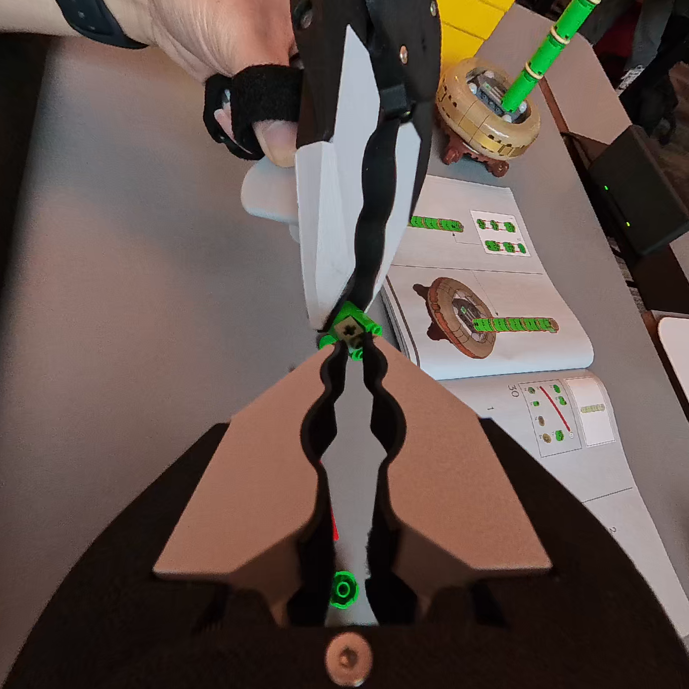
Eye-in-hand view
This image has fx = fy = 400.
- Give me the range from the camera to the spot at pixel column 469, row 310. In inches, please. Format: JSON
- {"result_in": 11.9}
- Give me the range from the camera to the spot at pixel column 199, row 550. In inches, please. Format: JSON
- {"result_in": 2.6}
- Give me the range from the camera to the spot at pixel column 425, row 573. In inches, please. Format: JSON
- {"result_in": 2.6}
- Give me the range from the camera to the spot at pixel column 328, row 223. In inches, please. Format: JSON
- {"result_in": 5.8}
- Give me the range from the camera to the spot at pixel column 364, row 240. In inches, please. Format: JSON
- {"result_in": 7.0}
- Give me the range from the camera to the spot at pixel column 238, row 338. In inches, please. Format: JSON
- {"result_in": 9.4}
